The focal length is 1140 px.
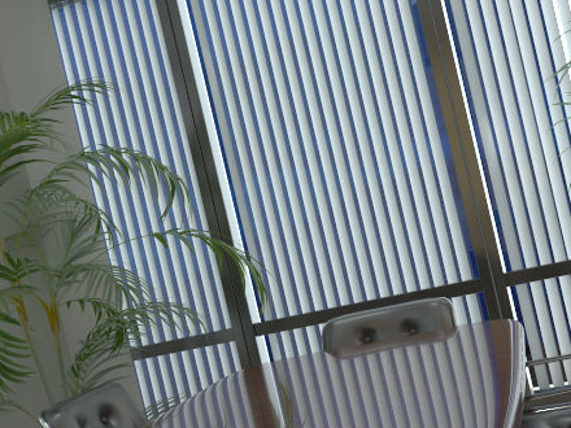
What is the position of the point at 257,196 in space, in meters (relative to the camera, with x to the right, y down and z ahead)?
(-0.17, -0.11, 6.99)

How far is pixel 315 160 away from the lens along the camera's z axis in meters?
6.81

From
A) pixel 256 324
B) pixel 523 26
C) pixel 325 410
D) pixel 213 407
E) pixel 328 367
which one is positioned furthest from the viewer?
pixel 256 324

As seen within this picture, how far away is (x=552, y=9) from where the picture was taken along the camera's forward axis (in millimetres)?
6427

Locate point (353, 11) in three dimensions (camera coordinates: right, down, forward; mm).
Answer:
(398, -1192, 6767)

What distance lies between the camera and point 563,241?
6.56 meters

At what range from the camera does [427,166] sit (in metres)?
6.67

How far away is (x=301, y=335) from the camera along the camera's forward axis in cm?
691

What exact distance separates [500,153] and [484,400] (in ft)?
11.1

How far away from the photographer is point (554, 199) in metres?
6.53

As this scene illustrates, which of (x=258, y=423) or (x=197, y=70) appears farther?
(x=197, y=70)

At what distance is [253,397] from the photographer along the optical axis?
437cm

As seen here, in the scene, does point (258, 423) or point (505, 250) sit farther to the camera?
point (505, 250)

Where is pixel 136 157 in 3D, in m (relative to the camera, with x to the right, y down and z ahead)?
(-0.66, -0.25, 5.10)

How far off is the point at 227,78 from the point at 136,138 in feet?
2.27

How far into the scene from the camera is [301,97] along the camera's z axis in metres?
6.80

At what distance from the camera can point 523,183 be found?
6.56 m

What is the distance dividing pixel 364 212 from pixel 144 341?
163cm

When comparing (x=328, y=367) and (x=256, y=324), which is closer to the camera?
(x=328, y=367)

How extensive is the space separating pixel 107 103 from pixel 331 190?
155 centimetres

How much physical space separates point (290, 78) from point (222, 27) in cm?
53

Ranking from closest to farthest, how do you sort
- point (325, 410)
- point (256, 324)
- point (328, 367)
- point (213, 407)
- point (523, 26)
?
1. point (325, 410)
2. point (213, 407)
3. point (328, 367)
4. point (523, 26)
5. point (256, 324)

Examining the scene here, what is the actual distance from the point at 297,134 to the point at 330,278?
2.92ft
